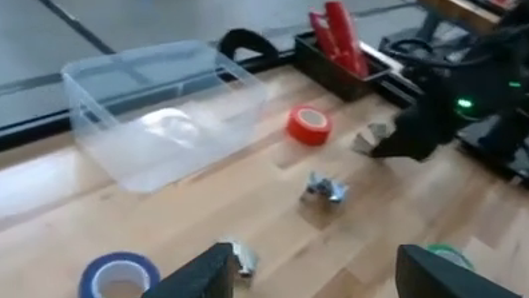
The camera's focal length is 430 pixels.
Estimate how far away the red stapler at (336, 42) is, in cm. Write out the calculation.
True size ≈ 6.2 cm
Edges: (321, 49), (355, 35)
Size in the image = √((355 - 321)² + (49 - 35)²) = 37 px
Distance = focal length · true size / size in the image = 430 · 6.2 / 37 = 72.1 cm
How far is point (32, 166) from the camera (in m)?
0.436
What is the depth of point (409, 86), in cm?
82.0
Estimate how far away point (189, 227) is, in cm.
43.9
